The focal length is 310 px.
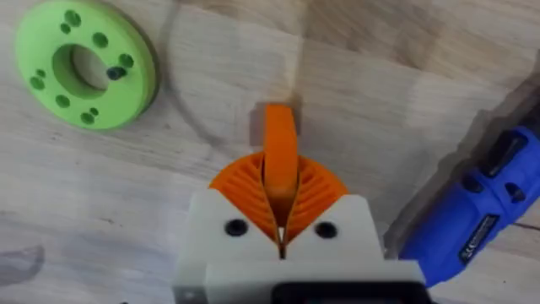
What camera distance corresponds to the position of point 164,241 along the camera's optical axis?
12.09 inches

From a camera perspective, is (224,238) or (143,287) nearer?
(224,238)

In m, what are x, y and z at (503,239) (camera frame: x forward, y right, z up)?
(0.285, 0.212, -0.085)

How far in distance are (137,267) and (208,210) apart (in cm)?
23.3

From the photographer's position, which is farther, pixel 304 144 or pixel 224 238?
pixel 304 144

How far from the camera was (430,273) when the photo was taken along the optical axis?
0.250 meters

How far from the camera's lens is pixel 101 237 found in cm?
30.9

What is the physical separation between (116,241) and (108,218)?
0.099 feet

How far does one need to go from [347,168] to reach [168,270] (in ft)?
0.716

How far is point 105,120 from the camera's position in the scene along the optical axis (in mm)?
223

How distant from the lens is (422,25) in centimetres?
20.3

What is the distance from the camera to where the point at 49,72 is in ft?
0.682

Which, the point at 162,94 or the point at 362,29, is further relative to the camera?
the point at 162,94

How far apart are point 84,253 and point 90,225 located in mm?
44

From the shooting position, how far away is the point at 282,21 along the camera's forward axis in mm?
206

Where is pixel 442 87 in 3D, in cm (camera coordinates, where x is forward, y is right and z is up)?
(22.1, 12.1, 4.3)

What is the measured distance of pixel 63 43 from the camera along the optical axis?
19.8 cm
